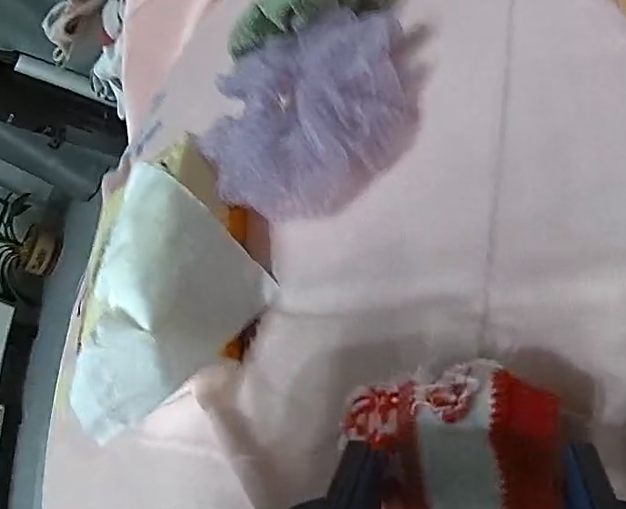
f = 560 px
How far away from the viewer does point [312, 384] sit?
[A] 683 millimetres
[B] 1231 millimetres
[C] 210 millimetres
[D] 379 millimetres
[C] 210 millimetres
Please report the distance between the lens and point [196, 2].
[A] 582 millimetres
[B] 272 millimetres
[A] 582 millimetres
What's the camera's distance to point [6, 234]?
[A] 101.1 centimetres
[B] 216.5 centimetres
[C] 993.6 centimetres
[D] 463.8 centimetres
[B] 216.5 centimetres
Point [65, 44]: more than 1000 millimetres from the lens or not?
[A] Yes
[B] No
[B] No
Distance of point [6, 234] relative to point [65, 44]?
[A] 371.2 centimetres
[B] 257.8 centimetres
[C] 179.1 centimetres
[C] 179.1 centimetres
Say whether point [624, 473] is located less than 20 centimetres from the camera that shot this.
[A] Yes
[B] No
[A] Yes
